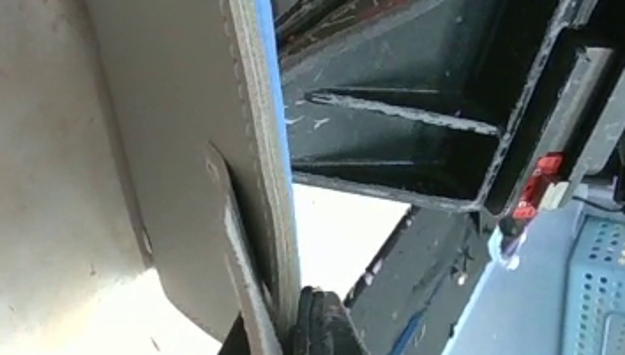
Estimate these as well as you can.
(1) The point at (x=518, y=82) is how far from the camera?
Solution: Around 7.2 in.
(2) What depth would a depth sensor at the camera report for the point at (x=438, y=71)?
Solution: Around 7.4 in.
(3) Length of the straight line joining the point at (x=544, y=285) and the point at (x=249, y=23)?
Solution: Around 27.0 in.
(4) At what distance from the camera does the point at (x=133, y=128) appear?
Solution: Around 6.7 in.
